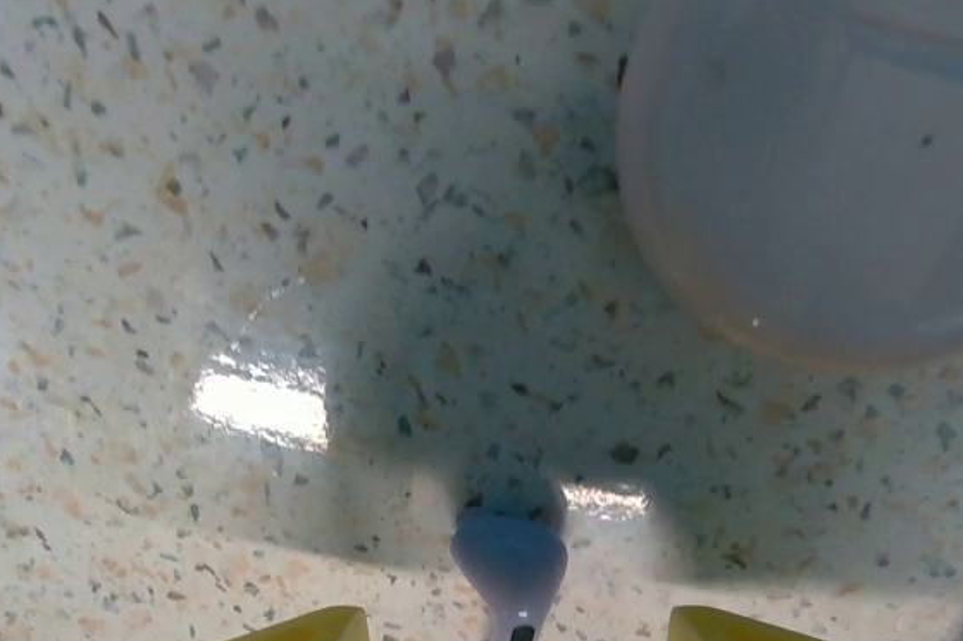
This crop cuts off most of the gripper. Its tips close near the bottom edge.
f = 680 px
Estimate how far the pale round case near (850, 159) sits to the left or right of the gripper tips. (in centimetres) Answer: 2.8cm to the right
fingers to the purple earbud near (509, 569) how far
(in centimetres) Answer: ~1.1cm
